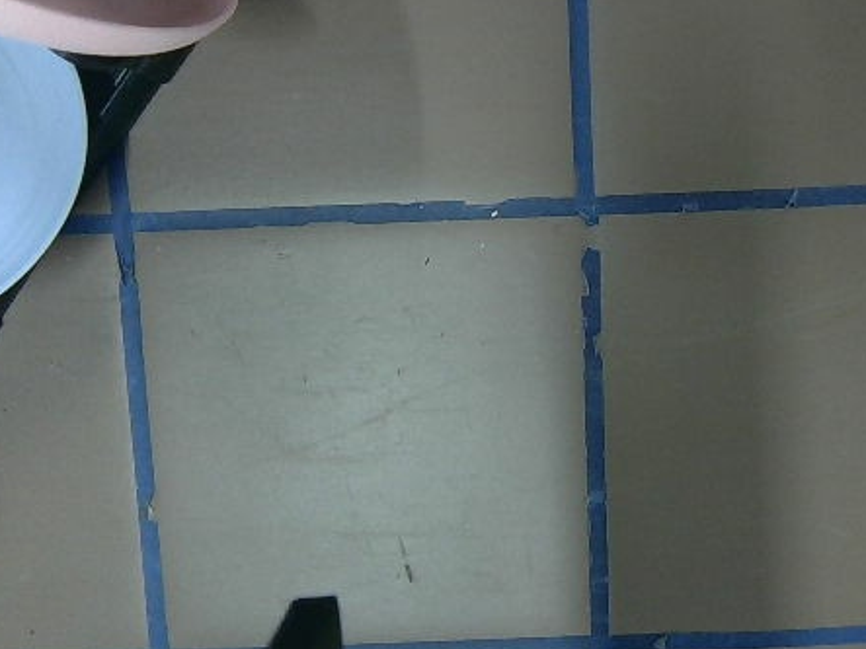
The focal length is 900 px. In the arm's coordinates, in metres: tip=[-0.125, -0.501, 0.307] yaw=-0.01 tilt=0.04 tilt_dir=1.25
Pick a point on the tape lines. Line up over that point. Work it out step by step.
Tape lines: at (578, 209)
Where the gripper would land: (561, 352)
Gap right in the image ~ 0.010 m
Gap up in the image ~ 0.075 m
Image right, in the arm's axes = (cos(yaw), sin(yaw)) = (cos(-0.01), sin(-0.01)) = (1.000, -0.010)
Image up, in the arm's axes = (-sin(yaw), cos(yaw)) = (0.010, 1.000)
Move = gap right * image right + gap up * image up = 0.010 * (1.000, -0.010) + 0.075 * (0.010, 1.000) = (0.011, 0.075) m
Goal = tip + move = (-0.125, -0.501) + (0.011, 0.075) = (-0.114, -0.426) m
Distance to move = sqrt(0.011**2 + 0.075**2) = 0.076 m
Already lined up (within 0.02 m)? 0.076 >= 0.02, so no
